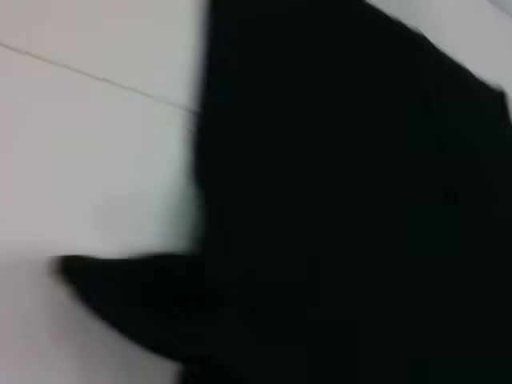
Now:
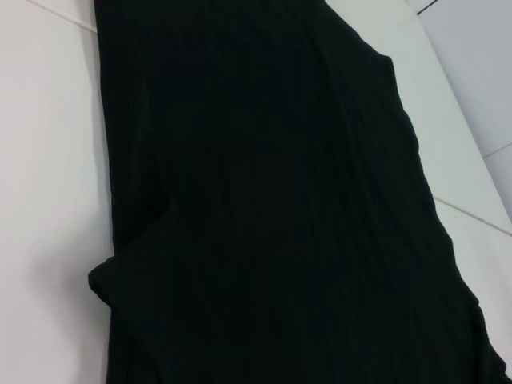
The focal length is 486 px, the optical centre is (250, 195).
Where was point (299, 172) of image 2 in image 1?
[419, 231]
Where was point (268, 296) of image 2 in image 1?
[395, 365]
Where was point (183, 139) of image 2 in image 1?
[306, 212]
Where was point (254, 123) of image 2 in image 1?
[371, 186]
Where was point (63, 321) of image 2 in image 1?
out of view
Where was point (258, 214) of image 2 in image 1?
[380, 280]
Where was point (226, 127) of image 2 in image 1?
[344, 194]
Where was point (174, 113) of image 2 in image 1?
[297, 188]
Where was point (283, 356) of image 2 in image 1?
out of view
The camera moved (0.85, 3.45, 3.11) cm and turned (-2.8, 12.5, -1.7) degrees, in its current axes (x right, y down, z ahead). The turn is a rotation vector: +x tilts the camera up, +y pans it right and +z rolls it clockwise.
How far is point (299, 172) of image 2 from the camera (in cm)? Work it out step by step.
Same point in image 1: (419, 231)
Lens distortion: small
With the camera's turn undone = (419, 231) rotated by (2.8, -12.5, 1.7) degrees = (306, 209)
Disparity in y = 209 - 172 = 37 px
Pixels from centre = 209 - 195 = 14 px
Depth = (focal length * move down - pixels from centre * move ahead) / disparity = (486 * 3.45 - 14 * 3.11) / 37 = (1676.7 - 43.54) / 37 = 1633.16 / 37 = 44.1 cm
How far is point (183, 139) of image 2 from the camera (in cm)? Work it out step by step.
Same point in image 1: (306, 212)
Lens distortion: small
With the camera's turn undone = (306, 212) rotated by (2.8, -12.5, 1.7) degrees = (199, 188)
Disparity in y = 188 - 139 = 49 px
Pixels from centre = 188 - 195 = -7 px
Depth = (focal length * move down - pixels from centre * move ahead) / disparity = (486 * 3.45 - (-7) * 3.11) / 49 = (1676.7 - (-21.77)) / 49 = 1698.47 / 49 = 34.7 cm
